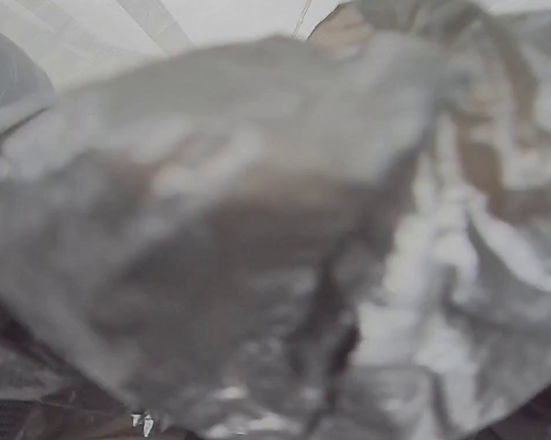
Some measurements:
The estimated depth of pixel 91,61 from the camera is 11.9 in.
The estimated depth of pixel 238,21 from the camera is 10.9 in.
The estimated depth of pixel 134,4 from the camera is 11.6 in.
The estimated depth of pixel 104,63 from the camera is 11.8 in.
The estimated depth of pixel 10,94 from the camera is 8.6 in.
